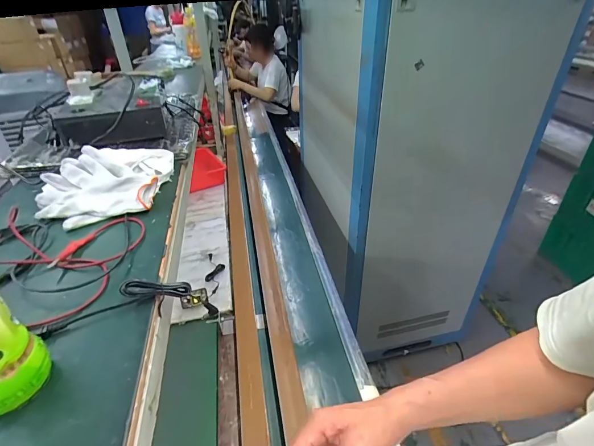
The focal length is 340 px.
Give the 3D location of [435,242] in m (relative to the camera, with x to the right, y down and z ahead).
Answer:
(0.567, 0.080, 1.385)

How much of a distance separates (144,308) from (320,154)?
3.749ft

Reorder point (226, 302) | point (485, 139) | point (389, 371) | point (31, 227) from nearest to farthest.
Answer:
1. point (31, 227)
2. point (226, 302)
3. point (485, 139)
4. point (389, 371)

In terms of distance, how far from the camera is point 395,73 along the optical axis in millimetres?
833

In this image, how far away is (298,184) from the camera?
170.6 centimetres

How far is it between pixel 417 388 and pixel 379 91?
0.768 meters

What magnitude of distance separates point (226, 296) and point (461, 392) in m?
0.705

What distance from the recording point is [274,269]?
3.475 ft

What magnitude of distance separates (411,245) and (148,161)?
1.035 meters

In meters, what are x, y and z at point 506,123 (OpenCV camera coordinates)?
(0.669, -0.317, 1.082)

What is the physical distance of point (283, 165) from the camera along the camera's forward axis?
1.811 metres

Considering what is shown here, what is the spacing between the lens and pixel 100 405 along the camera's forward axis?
0.948 ft

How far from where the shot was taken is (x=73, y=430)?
0.272 m

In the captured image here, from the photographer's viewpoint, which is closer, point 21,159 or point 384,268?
point 21,159

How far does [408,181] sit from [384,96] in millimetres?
379

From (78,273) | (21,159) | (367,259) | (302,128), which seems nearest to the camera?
(78,273)

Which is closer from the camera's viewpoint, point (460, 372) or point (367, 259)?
point (460, 372)

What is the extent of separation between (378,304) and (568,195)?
62.93 inches

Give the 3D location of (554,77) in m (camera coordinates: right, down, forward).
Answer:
(0.798, -0.451, 1.050)

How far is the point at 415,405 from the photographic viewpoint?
373 millimetres

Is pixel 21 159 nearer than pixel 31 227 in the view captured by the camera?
No

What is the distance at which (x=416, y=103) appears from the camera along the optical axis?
0.950 metres

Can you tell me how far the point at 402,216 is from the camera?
49.93 inches
